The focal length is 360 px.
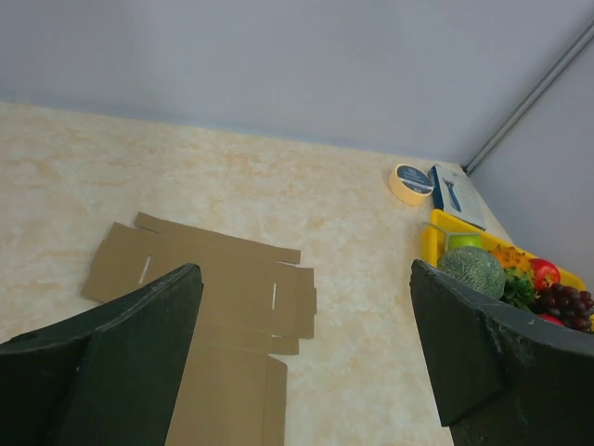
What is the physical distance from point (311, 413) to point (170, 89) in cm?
62.1

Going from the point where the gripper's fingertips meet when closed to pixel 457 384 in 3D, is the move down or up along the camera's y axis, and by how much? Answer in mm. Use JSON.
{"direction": "down", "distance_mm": 26}

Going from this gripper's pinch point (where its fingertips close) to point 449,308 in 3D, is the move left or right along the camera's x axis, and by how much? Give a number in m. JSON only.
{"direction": "right", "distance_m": 0.043}

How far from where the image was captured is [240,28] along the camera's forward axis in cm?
64.2

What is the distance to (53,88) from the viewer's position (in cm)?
64.8

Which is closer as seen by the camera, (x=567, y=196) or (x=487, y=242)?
(x=487, y=242)

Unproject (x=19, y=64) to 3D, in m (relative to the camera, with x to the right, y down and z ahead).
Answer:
(-0.475, -0.268, 0.605)

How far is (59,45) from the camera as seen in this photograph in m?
0.596

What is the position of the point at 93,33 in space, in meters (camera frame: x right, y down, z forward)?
(-0.346, -0.315, 0.595)

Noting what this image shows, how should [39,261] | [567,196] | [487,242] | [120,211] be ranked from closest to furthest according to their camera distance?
[39,261], [120,211], [487,242], [567,196]

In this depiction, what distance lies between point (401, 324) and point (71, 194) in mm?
578

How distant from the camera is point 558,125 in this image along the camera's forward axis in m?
0.872

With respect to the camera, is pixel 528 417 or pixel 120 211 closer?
pixel 528 417

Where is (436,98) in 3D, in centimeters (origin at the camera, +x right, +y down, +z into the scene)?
(32.7, -30.4, 87.4)

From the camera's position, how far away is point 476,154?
107.3 cm

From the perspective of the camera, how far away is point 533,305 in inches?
26.60

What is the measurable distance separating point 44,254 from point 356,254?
50.0 cm

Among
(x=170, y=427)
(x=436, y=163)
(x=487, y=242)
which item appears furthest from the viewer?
(x=436, y=163)

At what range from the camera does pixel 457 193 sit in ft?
2.931

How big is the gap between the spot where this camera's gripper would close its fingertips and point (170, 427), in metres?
0.373

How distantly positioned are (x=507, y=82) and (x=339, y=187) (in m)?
0.505

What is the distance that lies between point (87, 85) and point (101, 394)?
738 mm

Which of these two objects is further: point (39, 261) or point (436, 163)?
point (436, 163)

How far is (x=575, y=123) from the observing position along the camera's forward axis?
0.837 metres

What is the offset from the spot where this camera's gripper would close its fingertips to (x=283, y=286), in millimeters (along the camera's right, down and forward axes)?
(-30, 83, 440)

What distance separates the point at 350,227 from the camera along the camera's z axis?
0.733m
